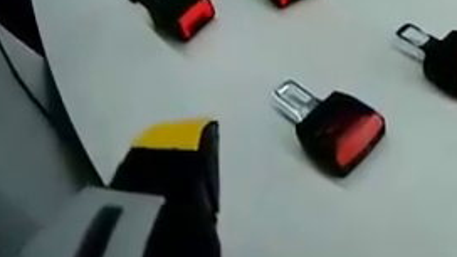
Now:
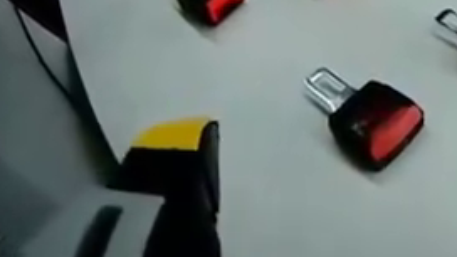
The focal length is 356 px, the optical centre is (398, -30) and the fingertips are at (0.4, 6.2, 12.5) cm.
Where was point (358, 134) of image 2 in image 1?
[324, 142]
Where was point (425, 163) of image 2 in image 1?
[388, 169]
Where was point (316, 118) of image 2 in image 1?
[284, 127]
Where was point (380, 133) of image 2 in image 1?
[344, 141]
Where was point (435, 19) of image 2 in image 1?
[396, 33]
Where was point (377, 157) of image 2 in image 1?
[342, 163]
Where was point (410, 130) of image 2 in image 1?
[373, 137]
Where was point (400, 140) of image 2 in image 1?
[363, 147]
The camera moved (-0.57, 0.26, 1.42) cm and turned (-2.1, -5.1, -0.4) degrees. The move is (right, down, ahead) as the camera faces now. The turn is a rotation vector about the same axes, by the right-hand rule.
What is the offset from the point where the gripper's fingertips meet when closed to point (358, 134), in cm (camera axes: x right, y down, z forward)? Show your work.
In image 1: (324, 142)
Lens distortion: too large to triangulate
Depth ≈ 19.9 cm
Right of the camera ≈ -2.4 cm
Down from the camera ≈ 10.0 cm
Offset = (right, down, depth) - fingertips = (-2.4, 10.0, 19.9) - (0.4, 6.2, 12.5) = (-2.8, 3.8, 7.4) cm
Between the fingers? no
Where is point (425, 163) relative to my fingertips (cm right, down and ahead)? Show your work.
In image 1: (388, 169)
Lens distortion: too large to triangulate
Depth ≈ 20.5 cm
Right of the camera ≈ 1.8 cm
Down from the camera ≈ 12.5 cm
Offset = (right, down, depth) - fingertips = (1.8, 12.5, 20.5) - (0.4, 6.2, 12.5) = (1.4, 6.3, 8.0) cm
Between the fingers? no
